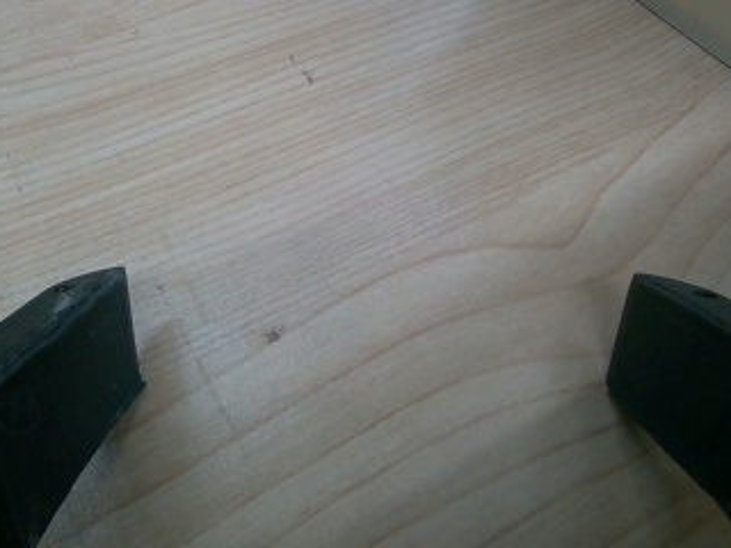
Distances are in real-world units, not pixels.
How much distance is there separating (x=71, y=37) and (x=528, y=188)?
0.136 meters

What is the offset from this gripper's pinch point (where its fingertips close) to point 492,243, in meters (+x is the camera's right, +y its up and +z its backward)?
(0.028, 0.014, -0.006)

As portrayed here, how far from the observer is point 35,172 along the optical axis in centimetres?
11.7

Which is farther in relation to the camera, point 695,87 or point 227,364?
point 695,87

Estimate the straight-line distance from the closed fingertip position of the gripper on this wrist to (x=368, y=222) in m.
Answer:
0.020

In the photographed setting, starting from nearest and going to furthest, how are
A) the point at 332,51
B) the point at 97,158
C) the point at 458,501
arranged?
the point at 458,501 → the point at 97,158 → the point at 332,51

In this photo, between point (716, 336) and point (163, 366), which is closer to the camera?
point (716, 336)

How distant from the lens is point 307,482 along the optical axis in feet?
0.304

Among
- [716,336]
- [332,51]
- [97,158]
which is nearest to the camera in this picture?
[716,336]

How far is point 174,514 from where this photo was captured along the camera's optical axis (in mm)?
88

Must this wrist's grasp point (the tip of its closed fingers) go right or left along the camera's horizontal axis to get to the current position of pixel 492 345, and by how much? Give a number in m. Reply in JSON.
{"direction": "right", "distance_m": 0.026}

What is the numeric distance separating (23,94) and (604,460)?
0.166m

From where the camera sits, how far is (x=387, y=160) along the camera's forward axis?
12.7 centimetres

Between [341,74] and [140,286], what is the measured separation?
0.080m

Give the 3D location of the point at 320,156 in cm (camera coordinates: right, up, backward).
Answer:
(-1.2, 3.0, -12.6)

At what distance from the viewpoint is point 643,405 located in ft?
0.283

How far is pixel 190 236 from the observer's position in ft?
0.371

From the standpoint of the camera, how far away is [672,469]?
3.79 inches

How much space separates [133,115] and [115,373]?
0.081m

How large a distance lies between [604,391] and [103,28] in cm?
16.4

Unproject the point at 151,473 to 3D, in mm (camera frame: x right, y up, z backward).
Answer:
(-41, -38, -91)

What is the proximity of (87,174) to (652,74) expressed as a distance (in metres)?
0.157

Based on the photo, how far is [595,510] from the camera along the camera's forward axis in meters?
0.096

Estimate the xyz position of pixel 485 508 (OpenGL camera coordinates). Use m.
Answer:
(0.022, -0.044, -0.094)

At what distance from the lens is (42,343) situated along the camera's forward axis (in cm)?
6.1

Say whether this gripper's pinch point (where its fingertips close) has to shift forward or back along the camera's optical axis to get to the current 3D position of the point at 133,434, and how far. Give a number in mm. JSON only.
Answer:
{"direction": "back", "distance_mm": 20}

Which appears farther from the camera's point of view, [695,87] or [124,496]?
[695,87]
